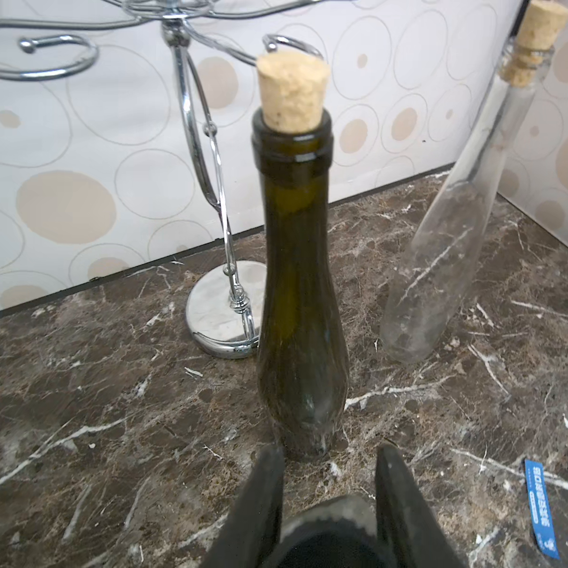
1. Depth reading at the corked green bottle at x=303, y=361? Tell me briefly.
Roughly 19.4 cm.
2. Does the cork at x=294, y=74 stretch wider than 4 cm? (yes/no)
no
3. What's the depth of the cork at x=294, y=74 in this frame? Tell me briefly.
About 9.2 cm from the camera.
